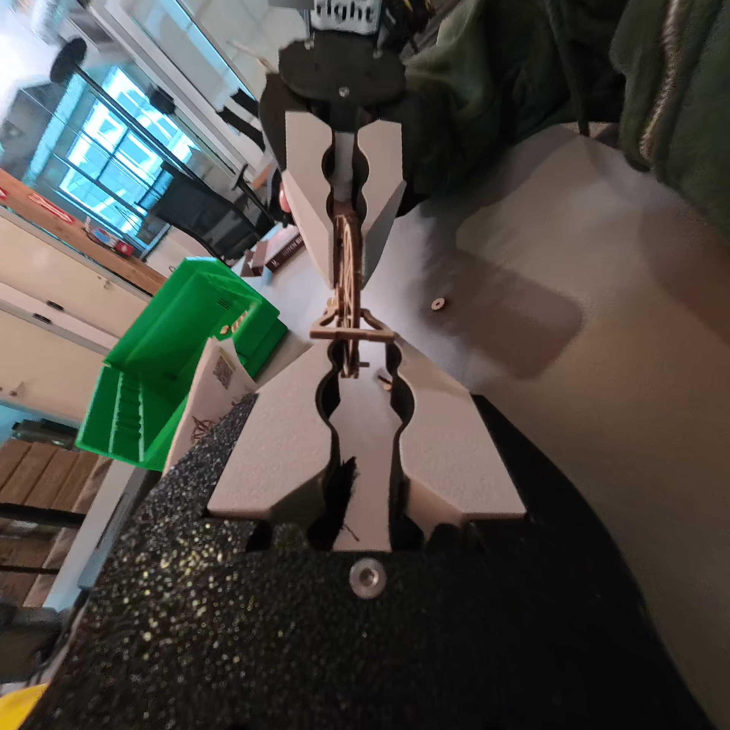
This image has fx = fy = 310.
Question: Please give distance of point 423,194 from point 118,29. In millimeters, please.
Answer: About 7363 millimeters, straight-line.

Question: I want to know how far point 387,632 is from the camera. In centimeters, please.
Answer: 4 centimeters, roughly.

